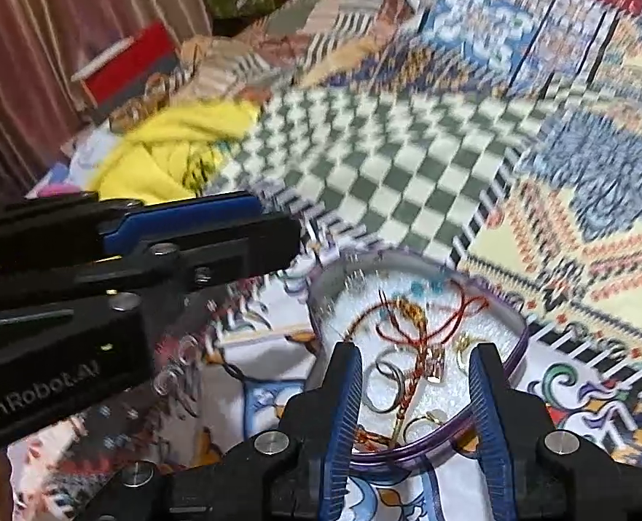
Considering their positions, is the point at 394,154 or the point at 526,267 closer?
the point at 526,267

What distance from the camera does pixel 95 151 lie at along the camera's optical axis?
2.455 feet

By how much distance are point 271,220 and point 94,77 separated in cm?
111.9

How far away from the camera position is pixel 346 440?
0.089 metres

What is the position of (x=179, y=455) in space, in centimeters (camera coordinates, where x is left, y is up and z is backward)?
(7.6, -9.9, -20.9)

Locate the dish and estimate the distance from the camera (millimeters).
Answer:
(515,349), 167 millimeters

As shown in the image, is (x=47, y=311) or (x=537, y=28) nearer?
(x=47, y=311)

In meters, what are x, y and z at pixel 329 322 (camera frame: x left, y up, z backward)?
(-0.004, -0.028, -0.205)

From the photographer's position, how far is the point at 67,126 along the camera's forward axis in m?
1.450

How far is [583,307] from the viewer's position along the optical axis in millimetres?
182

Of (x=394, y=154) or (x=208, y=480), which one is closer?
(x=208, y=480)

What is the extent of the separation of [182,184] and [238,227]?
14.38 inches

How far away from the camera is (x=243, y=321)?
0.821 ft

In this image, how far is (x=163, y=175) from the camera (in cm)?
46.6

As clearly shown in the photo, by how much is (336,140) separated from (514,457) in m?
0.277

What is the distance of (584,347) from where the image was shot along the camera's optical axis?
0.581ft

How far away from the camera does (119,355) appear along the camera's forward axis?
9.0cm

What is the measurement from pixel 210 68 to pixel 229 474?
0.904m
